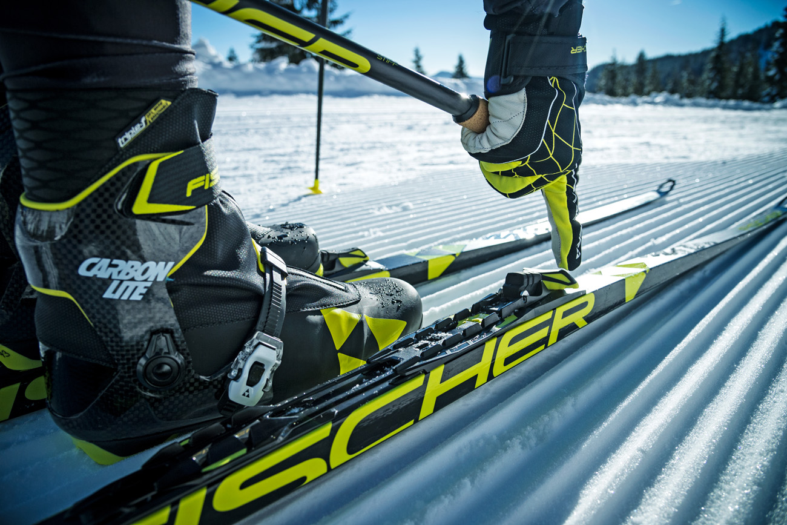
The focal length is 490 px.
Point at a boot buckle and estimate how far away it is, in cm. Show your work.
Position in the image: (254, 369)
Opposite edges: (238, 403), (272, 335)
Span in the image = sqrt((272 - 238)^2 + (403 - 335)^2) = 76 px
True span ≈ 5.7 cm
Distance from the camera = focal length * true span / span in the image = 490 * 5.7 / 76 = 36.8 cm
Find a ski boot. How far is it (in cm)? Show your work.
Position in the image: (178, 290)
Opposite edges: (20, 202), (332, 375)
Span in the image = sqrt((332 - 20)^2 + (375 - 202)^2) = 357 px
True span ≈ 25.0 cm
Distance from the camera = focal length * true span / span in the image = 490 * 25.0 / 357 = 34.3 cm
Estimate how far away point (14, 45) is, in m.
0.285
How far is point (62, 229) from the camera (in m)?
0.305
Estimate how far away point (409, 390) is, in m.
0.395
